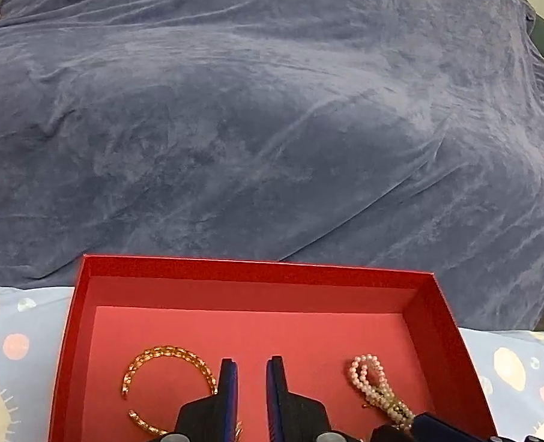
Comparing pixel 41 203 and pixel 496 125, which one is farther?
pixel 496 125

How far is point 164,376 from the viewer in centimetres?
20.1

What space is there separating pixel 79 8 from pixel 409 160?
0.859 meters

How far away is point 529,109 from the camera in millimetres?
948

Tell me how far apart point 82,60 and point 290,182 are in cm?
43.5

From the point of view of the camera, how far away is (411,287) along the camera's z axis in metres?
0.263

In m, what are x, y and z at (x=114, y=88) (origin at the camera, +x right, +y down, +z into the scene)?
(-0.249, -0.224, 0.544)

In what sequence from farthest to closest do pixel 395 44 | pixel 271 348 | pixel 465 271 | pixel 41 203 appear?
1. pixel 395 44
2. pixel 465 271
3. pixel 41 203
4. pixel 271 348

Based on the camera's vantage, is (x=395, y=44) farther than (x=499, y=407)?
Yes

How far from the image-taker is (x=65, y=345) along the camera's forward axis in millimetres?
153

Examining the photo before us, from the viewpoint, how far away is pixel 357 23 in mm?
874

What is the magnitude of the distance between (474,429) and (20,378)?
287mm

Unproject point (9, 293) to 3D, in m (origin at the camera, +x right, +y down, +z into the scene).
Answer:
(-0.185, 0.044, 0.211)

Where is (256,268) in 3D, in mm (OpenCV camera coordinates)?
(-10, 29, 227)

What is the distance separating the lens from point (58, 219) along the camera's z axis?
0.623 metres

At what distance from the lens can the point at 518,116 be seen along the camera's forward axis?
0.910 meters

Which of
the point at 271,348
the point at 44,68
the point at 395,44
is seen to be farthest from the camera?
the point at 395,44

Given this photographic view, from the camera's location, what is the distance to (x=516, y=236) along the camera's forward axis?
764mm

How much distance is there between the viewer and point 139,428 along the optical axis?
173 millimetres

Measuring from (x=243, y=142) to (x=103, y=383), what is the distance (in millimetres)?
480

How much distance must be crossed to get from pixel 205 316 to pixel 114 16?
0.835 metres

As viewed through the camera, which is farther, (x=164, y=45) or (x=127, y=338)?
(x=164, y=45)

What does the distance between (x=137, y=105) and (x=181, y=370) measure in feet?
1.559
